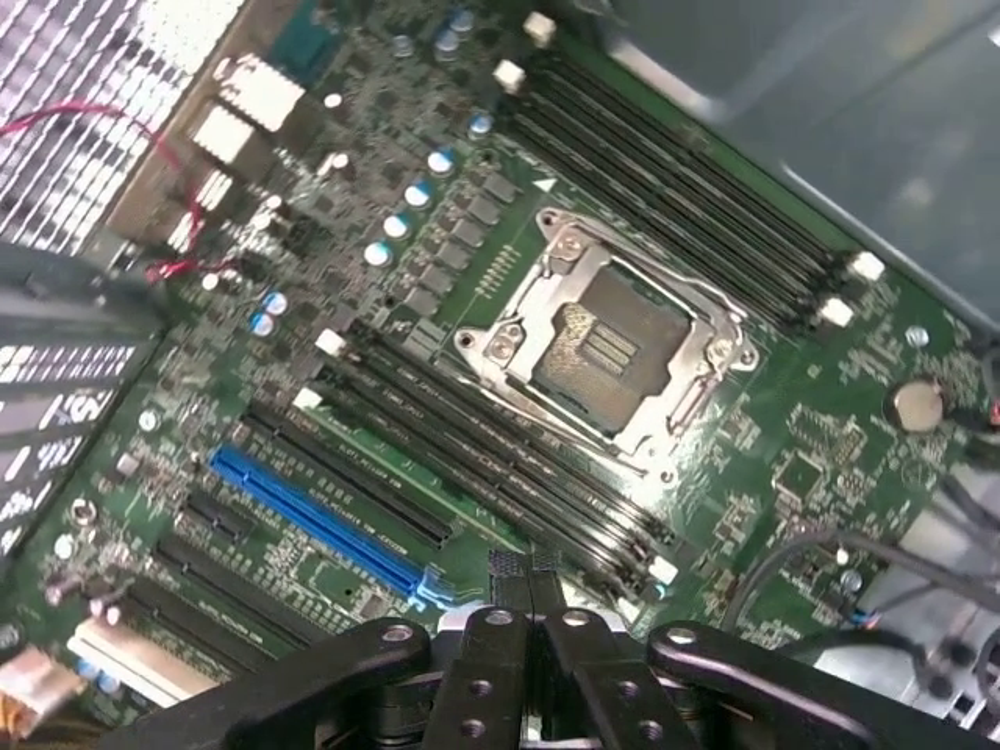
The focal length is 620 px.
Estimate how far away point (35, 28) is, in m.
0.23
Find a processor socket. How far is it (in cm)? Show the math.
Pixel: (610, 347)
Edge pixels: (559, 432), (655, 260)
Size in the image = √((655 − 559)² + (432 − 260)²) = 197 px
Real size ≈ 7.5 cm
Depth = focal length × real size ÷ size in the image = 620 × 7.5 ÷ 197 = 23.6 cm
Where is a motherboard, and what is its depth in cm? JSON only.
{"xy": [488, 305], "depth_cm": 23.5}
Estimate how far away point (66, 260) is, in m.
0.19
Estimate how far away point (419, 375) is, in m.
0.23
